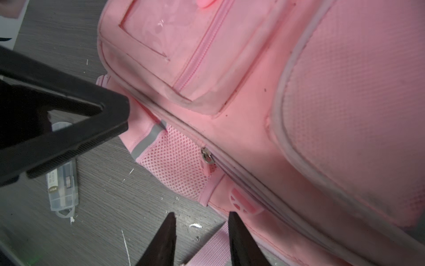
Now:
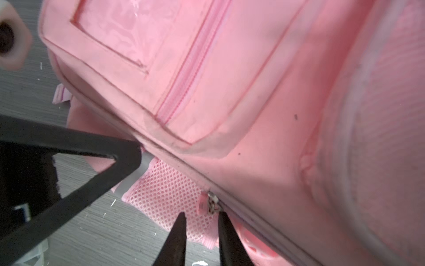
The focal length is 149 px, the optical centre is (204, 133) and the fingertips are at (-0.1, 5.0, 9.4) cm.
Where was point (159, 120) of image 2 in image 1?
[174, 90]
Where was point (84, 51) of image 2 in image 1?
[126, 46]
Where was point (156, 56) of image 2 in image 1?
[176, 49]
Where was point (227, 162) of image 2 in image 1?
[218, 122]
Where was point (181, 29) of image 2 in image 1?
[194, 32]
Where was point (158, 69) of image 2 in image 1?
[177, 58]
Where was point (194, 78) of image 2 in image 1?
[200, 63]
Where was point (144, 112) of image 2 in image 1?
[165, 84]
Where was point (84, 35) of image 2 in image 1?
[127, 35]
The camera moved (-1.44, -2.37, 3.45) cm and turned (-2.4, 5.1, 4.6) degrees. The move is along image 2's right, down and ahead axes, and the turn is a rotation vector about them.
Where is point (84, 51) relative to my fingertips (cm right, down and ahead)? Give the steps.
In image 1: (126, 46)
Lens distortion: small, but non-square pixels can throw off triangulation
Depth: about 9.5 cm
Right of the camera: about -7.7 cm
Down from the camera: about -4.9 cm
From the fingertips = (right, down, depth) - fingertips = (-7.7, -4.9, 9.5) - (-0.1, 5.0, 9.4) = (-7.6, -9.9, 0.1) cm
Between the fingers? no
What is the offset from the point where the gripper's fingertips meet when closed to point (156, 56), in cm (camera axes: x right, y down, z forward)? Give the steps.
In image 1: (176, 49)
Lens distortion: small, but non-square pixels can throw off triangulation
Depth: about 8.1 cm
Right of the camera: about -2.6 cm
Down from the camera: about -3.9 cm
From the fingertips = (right, down, depth) - fingertips = (-2.6, -3.9, 8.1) - (-0.1, 5.0, 9.4) = (-2.5, -8.9, -1.3) cm
Between the fingers? no
